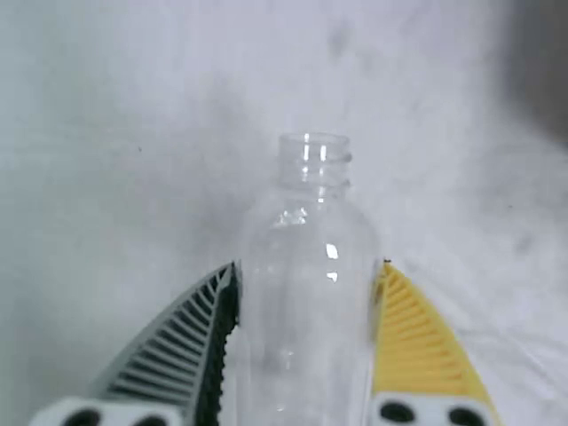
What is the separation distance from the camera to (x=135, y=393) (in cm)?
8.6

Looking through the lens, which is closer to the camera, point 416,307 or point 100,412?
point 100,412

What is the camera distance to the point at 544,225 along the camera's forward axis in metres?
0.148

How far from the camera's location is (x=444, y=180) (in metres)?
0.151

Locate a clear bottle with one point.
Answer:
[306,223]

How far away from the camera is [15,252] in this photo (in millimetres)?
181

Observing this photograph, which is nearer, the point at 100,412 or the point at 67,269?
the point at 100,412

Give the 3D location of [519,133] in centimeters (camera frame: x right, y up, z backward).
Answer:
(8.4, 3.1, -14.5)

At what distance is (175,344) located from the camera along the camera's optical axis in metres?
0.100

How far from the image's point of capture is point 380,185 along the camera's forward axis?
0.506ft

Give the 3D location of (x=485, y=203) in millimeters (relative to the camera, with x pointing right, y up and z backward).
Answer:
(74, 5, -150)

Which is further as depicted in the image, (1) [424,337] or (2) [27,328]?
(2) [27,328]

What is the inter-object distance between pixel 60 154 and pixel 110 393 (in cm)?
12.4

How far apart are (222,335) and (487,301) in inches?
4.06

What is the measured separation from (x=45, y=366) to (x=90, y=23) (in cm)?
15.2

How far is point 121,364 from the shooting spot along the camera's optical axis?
0.093 metres

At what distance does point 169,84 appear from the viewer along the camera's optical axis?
6.38 inches

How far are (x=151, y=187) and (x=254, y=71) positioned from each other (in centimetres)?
6.4
